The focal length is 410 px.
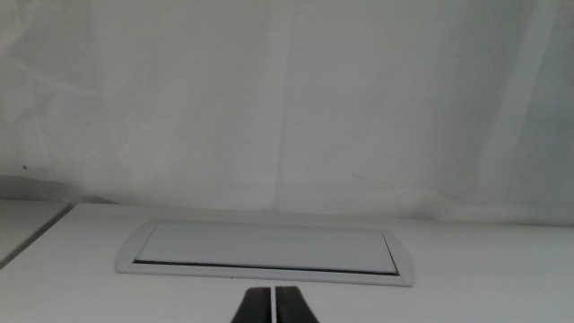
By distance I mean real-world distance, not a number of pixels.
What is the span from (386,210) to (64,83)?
463mm

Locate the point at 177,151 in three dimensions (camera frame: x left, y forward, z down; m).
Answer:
(0.149, 0.557, -0.015)

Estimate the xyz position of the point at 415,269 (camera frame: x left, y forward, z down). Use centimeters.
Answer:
(-15.0, 47.2, 12.4)

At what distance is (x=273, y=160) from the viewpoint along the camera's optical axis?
1.829 ft

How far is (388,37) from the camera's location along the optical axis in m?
0.49

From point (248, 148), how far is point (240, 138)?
1.8cm

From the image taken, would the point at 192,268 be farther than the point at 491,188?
No

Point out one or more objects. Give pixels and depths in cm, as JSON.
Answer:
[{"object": "panel", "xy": [267, 253], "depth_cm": 48.7}]

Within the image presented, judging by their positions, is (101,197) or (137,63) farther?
(101,197)

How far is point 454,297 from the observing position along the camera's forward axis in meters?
0.43

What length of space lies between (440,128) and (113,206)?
1.517 feet

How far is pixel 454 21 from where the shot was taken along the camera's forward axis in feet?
1.57

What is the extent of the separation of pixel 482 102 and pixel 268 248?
322 mm

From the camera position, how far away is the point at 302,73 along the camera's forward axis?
1.658ft

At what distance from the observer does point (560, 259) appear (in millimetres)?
499

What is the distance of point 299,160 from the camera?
556mm

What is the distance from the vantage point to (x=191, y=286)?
16.68 inches

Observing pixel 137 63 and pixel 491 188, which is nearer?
pixel 137 63
